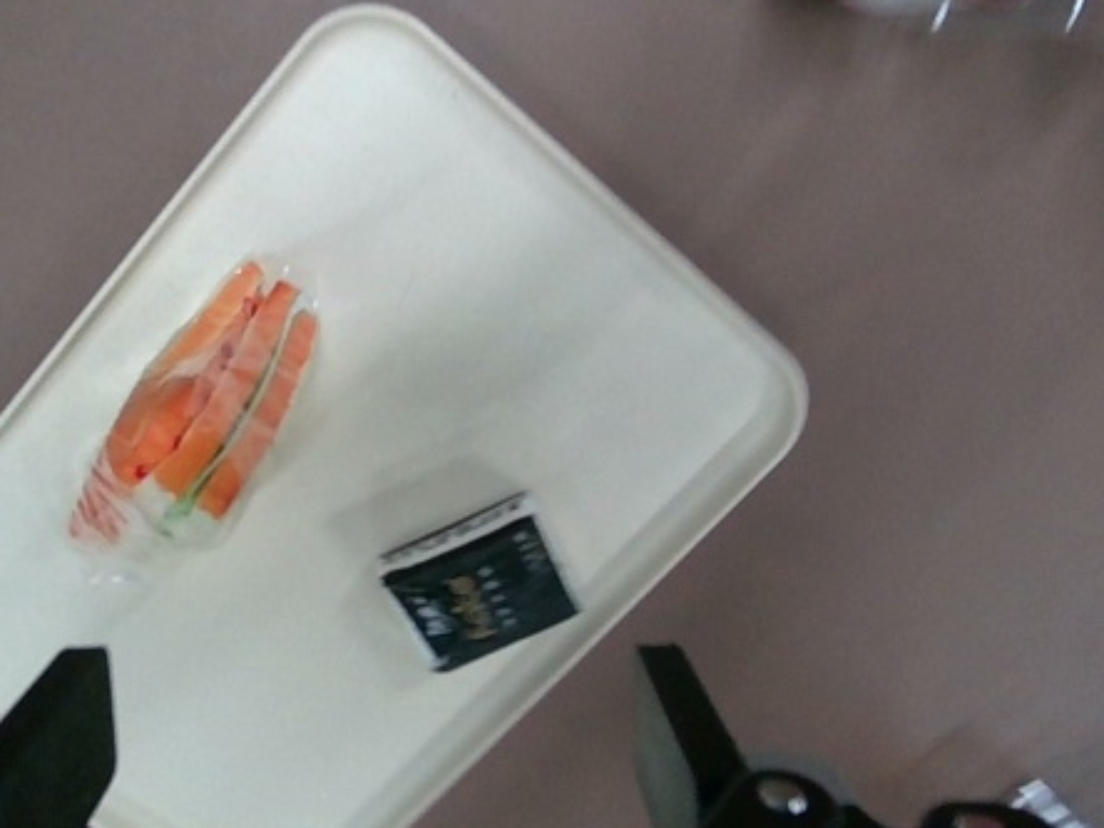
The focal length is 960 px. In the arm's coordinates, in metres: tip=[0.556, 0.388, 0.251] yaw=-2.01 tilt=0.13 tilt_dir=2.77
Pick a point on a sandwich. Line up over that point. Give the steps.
Sandwich: pixel (200, 406)
Spot straight below the gripper: (414, 302)
Gap right in the image ≈ -0.071 m
Gap up in the image ≈ -0.016 m
Image right, in the arm's axes = (cos(yaw), sin(yaw)) = (cos(-2.01), sin(-2.01)) = (-0.425, -0.905)
Image up, in the arm's axes = (-sin(yaw), cos(yaw)) = (0.905, -0.425)
Move = gap right × image right + gap up × image up = -0.071 × (-0.425, -0.905) + (-0.016) × (0.905, -0.425) = (0.016, 0.071) m
Target = tip + move = (0.556, 0.388) + (0.016, 0.071) = (0.572, 0.459) m
Distance to move = √(0.016² + 0.071²) = 0.073 m
Already lined up (within 0.02 m)? 0.073 ≥ 0.02, so no
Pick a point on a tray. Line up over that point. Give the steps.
Tray: pixel (456, 269)
Spot straight below the gripper: (414, 302)
Gap right in the image ≈ 0.017 m
Gap up in the image ≈ 0.013 m
Image right, in the arm's axes = (cos(yaw), sin(yaw)) = (cos(-2.01), sin(-2.01)) = (-0.425, -0.905)
Image up, in the arm's axes = (-sin(yaw), cos(yaw)) = (0.905, -0.425)
Move = gap right × image right + gap up × image up = 0.017 × (-0.425, -0.905) + 0.013 × (0.905, -0.425) = (0.005, -0.021) m
Target = tip + move = (0.556, 0.388) + (0.005, -0.021) = (0.561, 0.367) m
Distance to move = √(0.005² + (-0.021)²) = 0.022 m
Already lined up (within 0.02 m)? 0.022 ≥ 0.02, so no
